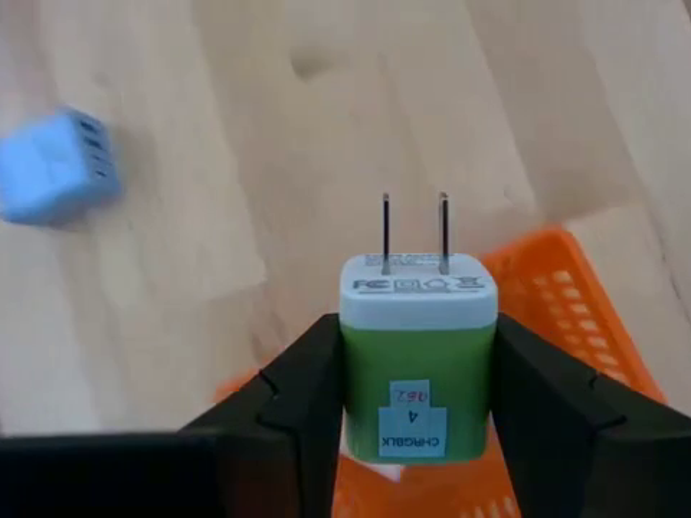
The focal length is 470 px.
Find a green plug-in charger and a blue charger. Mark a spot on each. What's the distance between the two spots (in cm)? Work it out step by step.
Green plug-in charger: at (418, 370), depth ≈ 8.9 cm
Blue charger: at (52, 167), depth ≈ 23.8 cm
Offset in the image plane ≈ 18.7 cm
Depth offset = 23.8 - 8.9 = 14.9 cm
Distance = sqrt(offset in the image plane^2 + depth offset^2) = sqrt(18.7^2 + 14.9^2) = 23.9 cm
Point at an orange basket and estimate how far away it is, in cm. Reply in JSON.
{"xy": [582, 311], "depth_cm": 20.3}
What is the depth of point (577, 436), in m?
0.064
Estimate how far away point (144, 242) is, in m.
0.257
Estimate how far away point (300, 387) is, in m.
0.070
